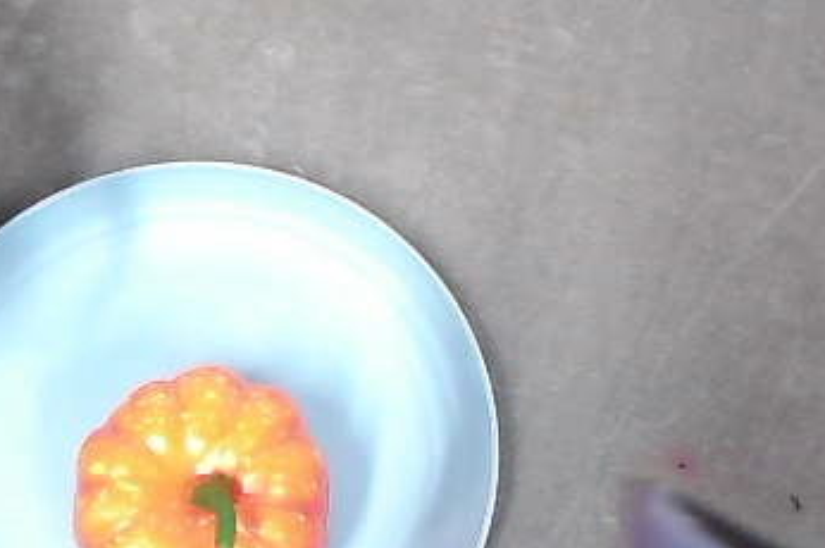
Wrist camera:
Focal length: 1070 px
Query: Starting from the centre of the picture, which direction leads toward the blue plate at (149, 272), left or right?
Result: Left.
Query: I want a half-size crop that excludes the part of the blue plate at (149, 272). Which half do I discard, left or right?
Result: Left.
